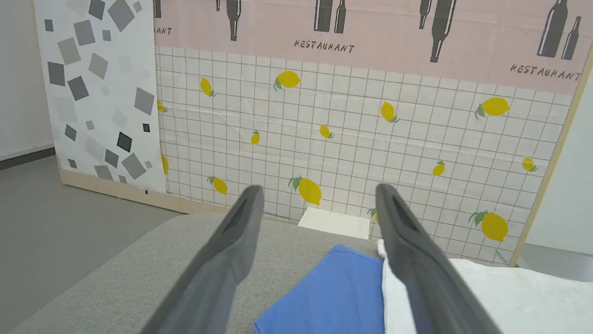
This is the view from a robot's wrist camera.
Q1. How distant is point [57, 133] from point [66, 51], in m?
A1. 0.354 meters

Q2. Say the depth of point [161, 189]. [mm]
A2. 1184 millimeters

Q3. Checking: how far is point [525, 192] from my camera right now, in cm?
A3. 81.4 centimeters

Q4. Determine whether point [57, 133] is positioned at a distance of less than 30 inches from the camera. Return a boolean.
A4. false

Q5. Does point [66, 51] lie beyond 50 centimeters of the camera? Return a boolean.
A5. true

